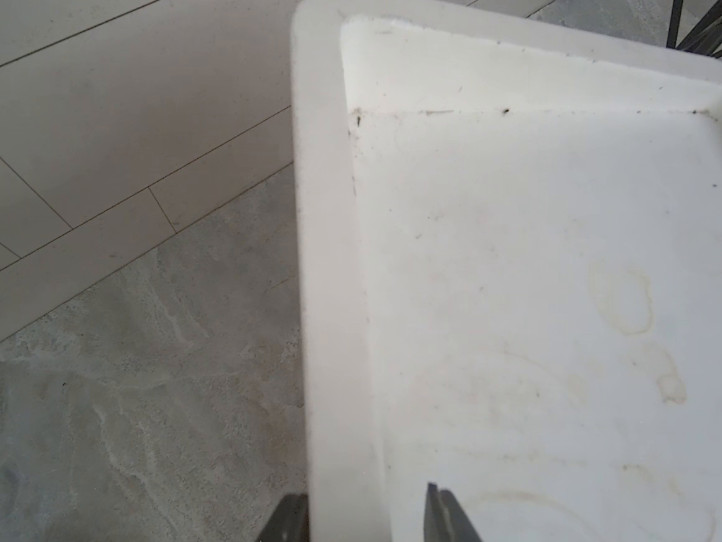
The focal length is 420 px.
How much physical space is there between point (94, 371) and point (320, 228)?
0.322m

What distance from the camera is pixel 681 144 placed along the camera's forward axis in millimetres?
168

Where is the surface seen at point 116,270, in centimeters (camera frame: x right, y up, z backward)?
(-21.1, 0.1, -36.7)

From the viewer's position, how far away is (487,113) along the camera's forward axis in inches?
6.19

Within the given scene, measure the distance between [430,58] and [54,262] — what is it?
1.036 ft

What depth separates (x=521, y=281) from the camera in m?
0.135

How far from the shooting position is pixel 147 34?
0.826 feet

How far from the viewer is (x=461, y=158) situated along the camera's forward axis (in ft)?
0.487

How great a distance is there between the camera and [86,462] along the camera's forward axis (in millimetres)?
315

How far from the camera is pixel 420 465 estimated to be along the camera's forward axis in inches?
4.38

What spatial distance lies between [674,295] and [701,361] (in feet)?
0.070

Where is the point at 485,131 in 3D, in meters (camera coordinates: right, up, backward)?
(0.046, 0.049, -0.154)

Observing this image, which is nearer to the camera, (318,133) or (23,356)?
(318,133)

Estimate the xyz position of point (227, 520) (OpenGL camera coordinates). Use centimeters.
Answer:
(-9.7, -17.1, -31.0)

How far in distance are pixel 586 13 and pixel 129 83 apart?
584 millimetres

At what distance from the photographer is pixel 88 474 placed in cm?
31.2

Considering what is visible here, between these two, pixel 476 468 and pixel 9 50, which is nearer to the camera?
pixel 476 468

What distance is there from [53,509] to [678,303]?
1.291ft

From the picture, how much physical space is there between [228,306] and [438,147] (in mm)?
271

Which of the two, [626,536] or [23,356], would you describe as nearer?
[626,536]

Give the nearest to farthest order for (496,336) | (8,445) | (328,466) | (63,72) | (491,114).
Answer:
(328,466)
(496,336)
(491,114)
(63,72)
(8,445)

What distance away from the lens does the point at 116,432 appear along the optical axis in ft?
1.062

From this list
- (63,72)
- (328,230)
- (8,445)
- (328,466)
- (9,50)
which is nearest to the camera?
(328,466)
